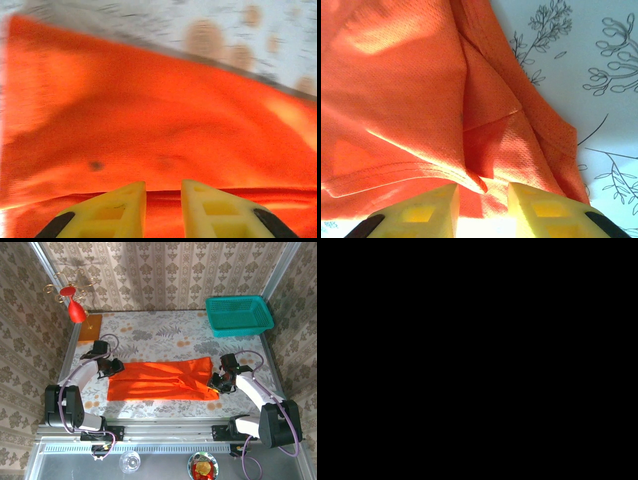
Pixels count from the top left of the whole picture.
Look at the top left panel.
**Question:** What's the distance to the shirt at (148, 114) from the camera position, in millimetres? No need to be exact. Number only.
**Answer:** 143

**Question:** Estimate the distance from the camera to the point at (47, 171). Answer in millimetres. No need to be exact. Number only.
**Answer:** 120

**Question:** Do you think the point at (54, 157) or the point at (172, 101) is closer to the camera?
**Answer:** point at (54, 157)

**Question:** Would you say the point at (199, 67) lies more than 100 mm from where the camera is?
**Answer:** yes

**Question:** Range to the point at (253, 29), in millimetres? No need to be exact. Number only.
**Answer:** 174

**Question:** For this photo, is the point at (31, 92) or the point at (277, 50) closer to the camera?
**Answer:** point at (31, 92)

